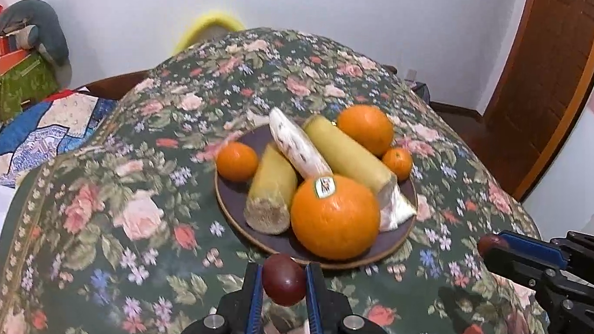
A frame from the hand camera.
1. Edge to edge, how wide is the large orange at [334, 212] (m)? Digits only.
0.06
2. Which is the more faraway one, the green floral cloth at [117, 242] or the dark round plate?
dark round plate
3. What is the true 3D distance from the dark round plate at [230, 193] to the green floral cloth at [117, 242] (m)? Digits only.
0.11
